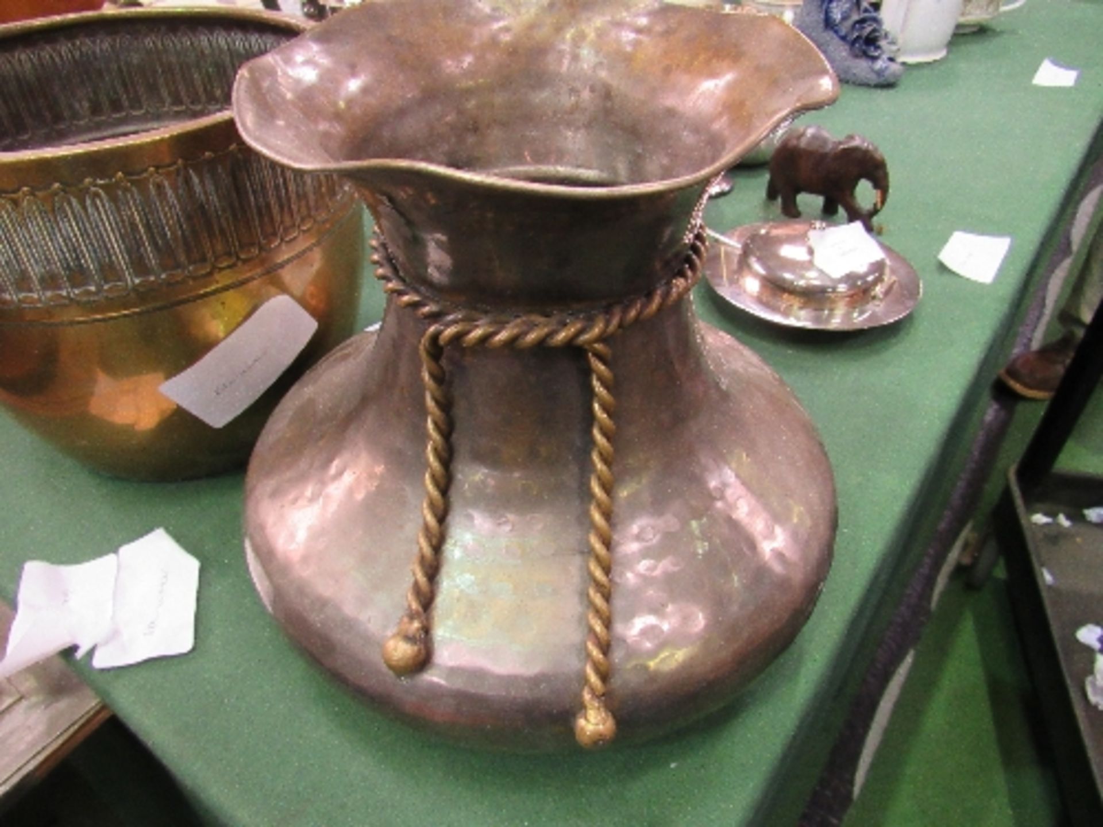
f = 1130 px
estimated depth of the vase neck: 44.9cm.
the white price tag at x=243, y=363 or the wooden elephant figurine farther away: The wooden elephant figurine.
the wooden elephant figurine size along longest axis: 10.2cm.
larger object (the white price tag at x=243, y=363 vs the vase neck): The vase neck.
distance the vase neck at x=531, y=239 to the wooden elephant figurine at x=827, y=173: 58.2cm.
